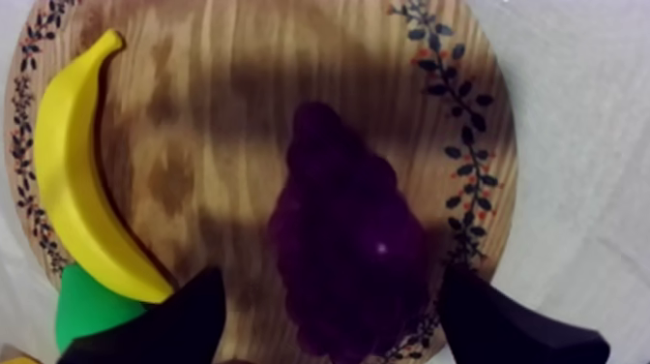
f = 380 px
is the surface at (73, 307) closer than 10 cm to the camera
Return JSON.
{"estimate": false}

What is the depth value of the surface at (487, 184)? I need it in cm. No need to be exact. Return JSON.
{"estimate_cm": 17}

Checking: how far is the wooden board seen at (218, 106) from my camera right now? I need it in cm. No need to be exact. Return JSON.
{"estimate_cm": 18}

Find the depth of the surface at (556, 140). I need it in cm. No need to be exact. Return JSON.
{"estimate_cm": 17}

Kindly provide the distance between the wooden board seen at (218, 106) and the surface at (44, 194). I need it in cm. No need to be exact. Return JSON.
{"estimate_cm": 12}

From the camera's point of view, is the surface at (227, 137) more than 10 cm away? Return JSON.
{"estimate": true}

